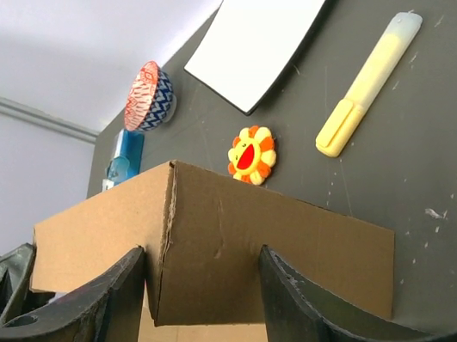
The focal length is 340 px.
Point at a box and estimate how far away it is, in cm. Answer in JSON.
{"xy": [202, 223], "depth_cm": 13.6}
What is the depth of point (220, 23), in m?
0.467
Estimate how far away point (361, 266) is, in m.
0.204
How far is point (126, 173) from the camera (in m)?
0.613
